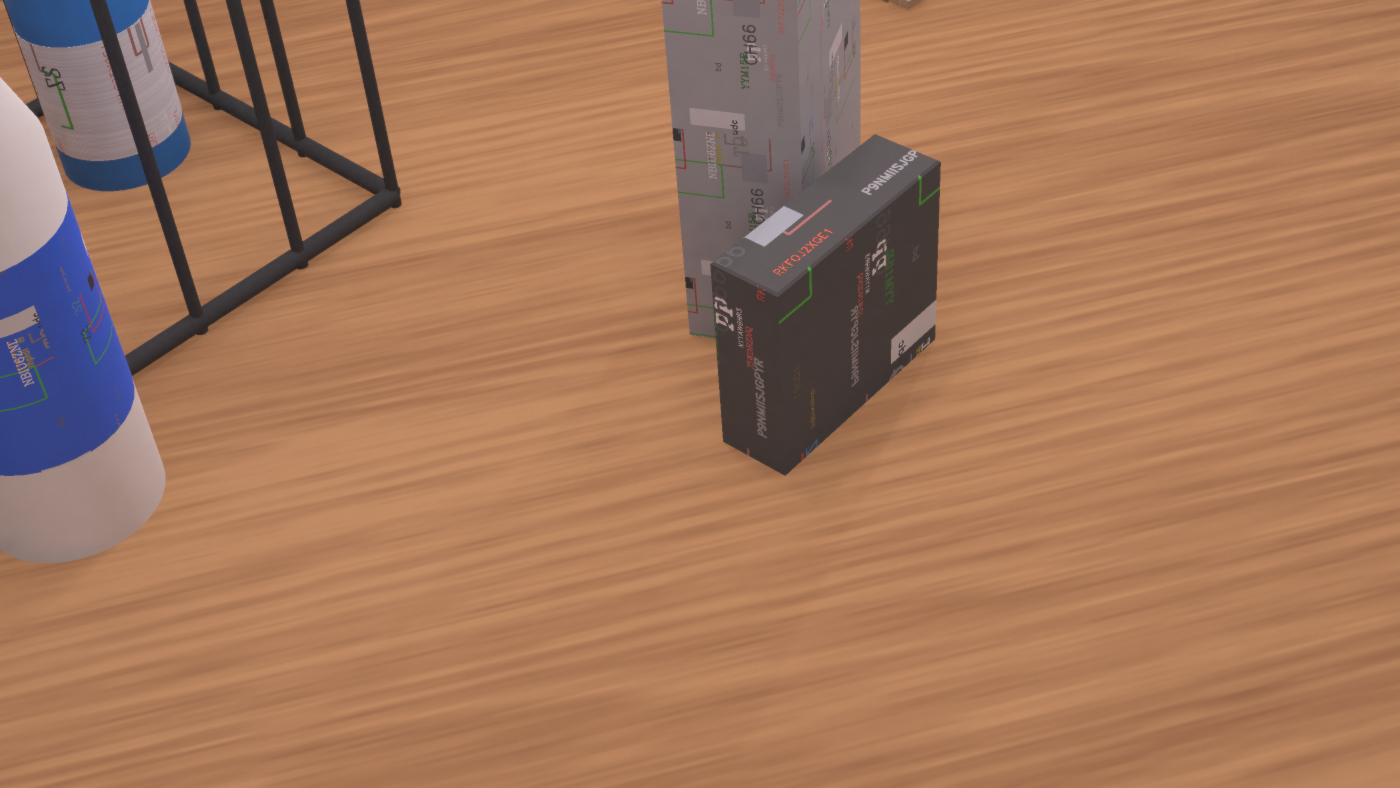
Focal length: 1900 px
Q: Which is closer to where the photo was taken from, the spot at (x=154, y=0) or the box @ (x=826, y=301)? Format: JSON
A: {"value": "box @ (x=826, y=301)"}
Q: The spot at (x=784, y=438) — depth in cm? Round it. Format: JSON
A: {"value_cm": 61}
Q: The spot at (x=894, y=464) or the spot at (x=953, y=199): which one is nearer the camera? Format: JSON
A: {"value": "spot at (x=894, y=464)"}
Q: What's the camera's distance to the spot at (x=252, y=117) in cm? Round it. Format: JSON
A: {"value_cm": 78}
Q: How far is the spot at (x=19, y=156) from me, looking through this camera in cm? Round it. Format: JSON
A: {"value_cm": 53}
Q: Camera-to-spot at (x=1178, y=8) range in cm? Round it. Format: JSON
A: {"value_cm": 81}
